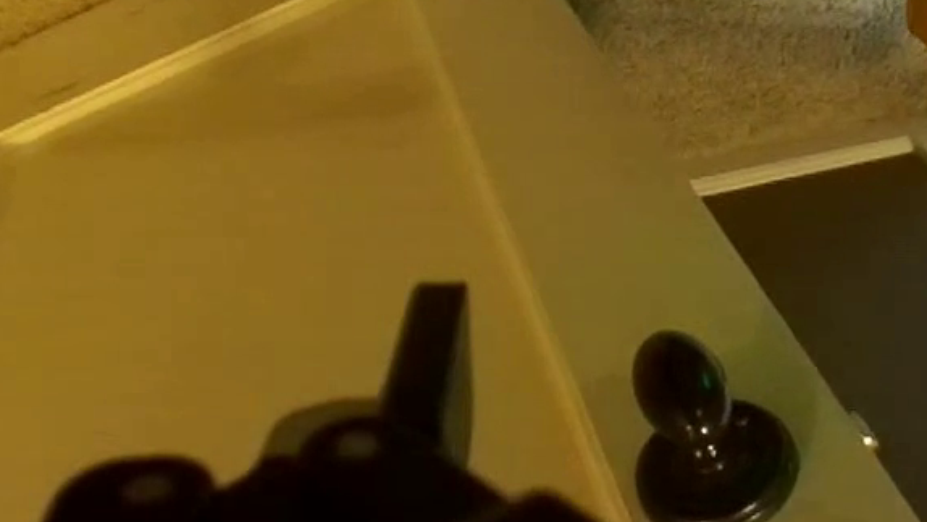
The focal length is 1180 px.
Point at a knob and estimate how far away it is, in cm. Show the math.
Location: (721, 450)
Edges: (651, 437), (787, 432)
Apparent size = sqrt((787 - 651)**2 + (437 - 432)**2) = 136 px
True size ~ 6.2 cm
Distance = focal length * true size / apparent size = 1180 * 6.2 / 136 = 53.8 cm
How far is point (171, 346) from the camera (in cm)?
80.0
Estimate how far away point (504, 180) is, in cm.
80.7
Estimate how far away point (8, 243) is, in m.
1.00
